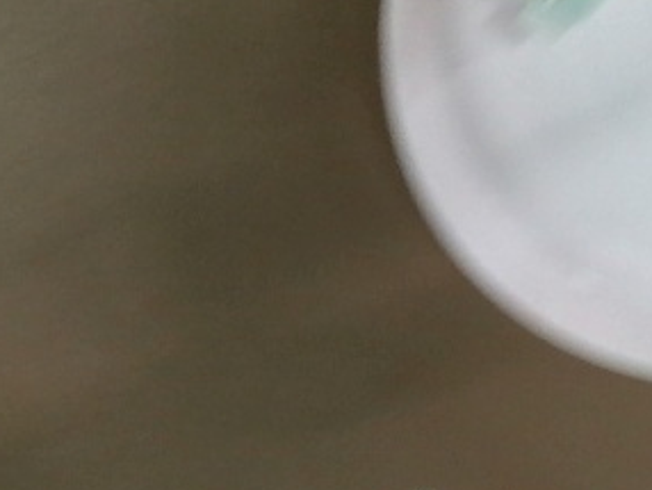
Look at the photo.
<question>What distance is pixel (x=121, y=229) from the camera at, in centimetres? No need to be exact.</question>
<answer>Its depth is about 26 cm.</answer>
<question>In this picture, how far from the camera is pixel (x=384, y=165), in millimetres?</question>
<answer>It's about 235 mm away.</answer>
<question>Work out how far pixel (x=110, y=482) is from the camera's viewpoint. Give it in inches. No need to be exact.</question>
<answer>Depth: 12 in.</answer>
